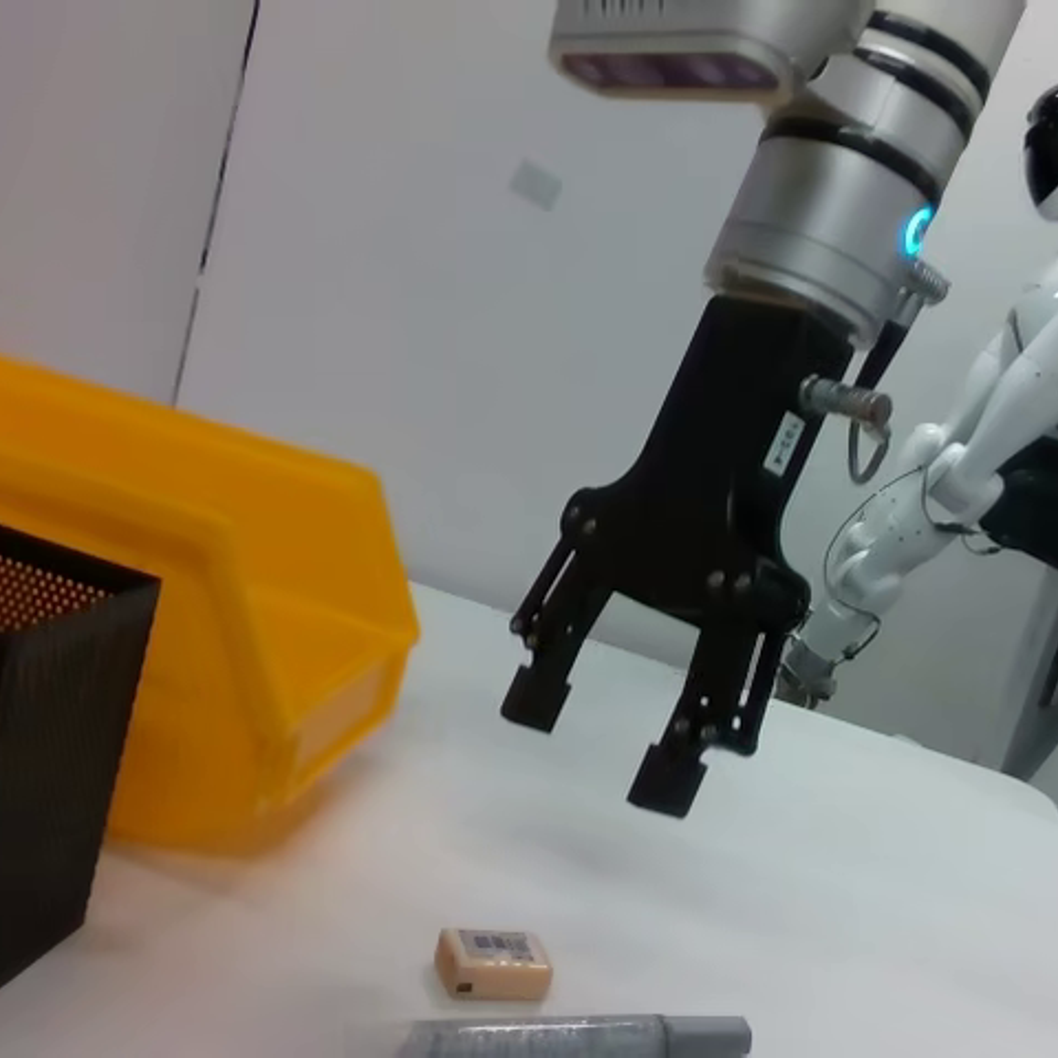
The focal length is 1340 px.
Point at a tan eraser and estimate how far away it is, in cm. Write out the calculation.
Position in the image: (492, 962)
Opposite edges: (434, 962), (551, 970)
Apparent span = sqrt((551 - 434)^2 + (970 - 962)^2) = 117 px
Real span ≈ 3.7 cm
Distance from the camera = focal length * real span / apparent span = 1340 * 3.7 / 117 = 42.4 cm
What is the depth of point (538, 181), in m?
0.825
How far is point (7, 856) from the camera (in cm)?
34.0
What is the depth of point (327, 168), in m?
0.842
